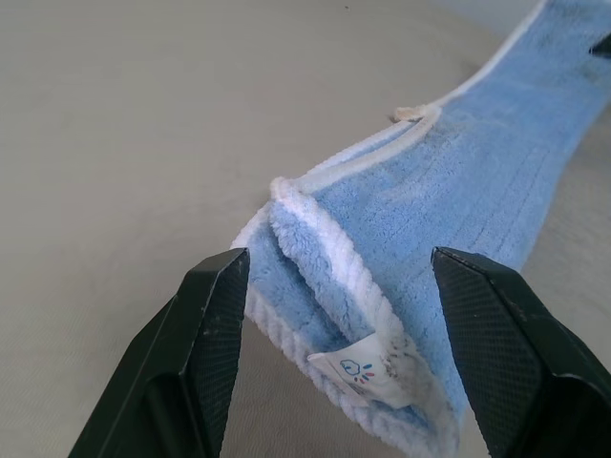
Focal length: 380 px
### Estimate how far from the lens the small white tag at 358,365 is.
~10.6 centimeters

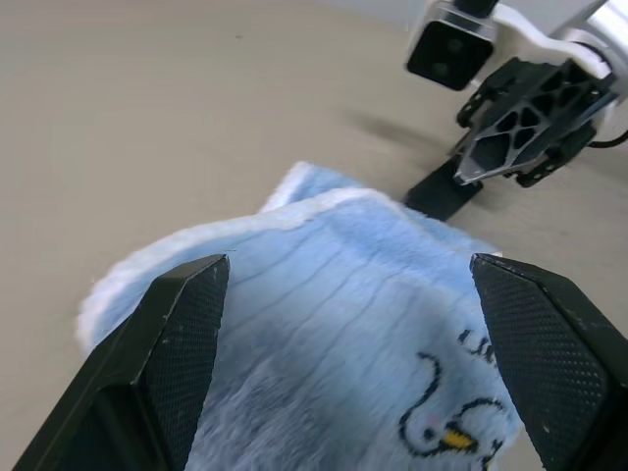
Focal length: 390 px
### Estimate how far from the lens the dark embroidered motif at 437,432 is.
~10.9 centimeters

